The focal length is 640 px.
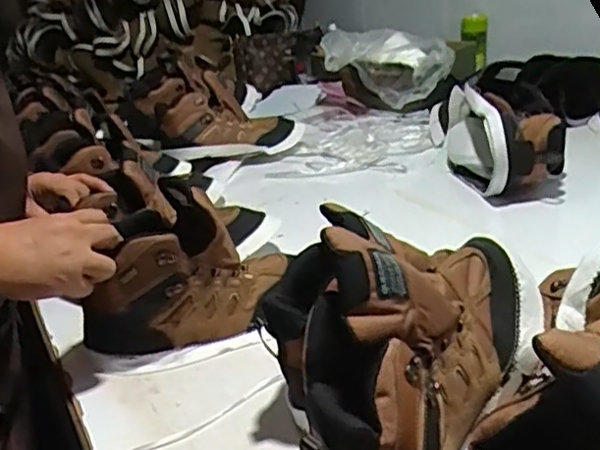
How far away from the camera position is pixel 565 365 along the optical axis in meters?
0.332

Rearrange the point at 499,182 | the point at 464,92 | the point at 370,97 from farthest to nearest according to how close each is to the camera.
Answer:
the point at 370,97, the point at 464,92, the point at 499,182

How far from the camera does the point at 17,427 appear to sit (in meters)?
0.803

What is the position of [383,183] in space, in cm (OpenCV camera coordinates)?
(15.3, -7.7, 118.4)

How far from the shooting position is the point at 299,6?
2.281 meters

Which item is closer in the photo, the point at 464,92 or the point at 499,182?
the point at 499,182

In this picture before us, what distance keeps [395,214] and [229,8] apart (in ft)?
4.008

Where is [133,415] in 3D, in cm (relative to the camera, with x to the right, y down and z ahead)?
(-15.5, 17.7, 59.8)

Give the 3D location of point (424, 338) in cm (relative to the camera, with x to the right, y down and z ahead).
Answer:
(9.1, 8.3, 47.0)

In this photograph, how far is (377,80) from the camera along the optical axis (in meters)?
1.503

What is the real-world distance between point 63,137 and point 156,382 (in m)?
0.557

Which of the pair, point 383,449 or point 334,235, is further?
point 334,235

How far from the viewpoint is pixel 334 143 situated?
1.274m

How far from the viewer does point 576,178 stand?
50.52 inches

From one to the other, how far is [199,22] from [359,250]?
1752mm

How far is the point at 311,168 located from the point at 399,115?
318mm

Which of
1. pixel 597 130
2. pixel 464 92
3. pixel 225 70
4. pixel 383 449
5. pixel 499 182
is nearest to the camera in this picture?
pixel 383 449

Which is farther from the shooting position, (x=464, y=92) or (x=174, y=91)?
(x=174, y=91)

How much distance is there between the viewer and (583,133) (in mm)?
1276

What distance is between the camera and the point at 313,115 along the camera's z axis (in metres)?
1.563

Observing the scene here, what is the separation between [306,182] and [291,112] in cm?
44.4

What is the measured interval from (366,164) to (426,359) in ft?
2.517

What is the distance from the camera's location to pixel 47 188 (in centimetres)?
82.8
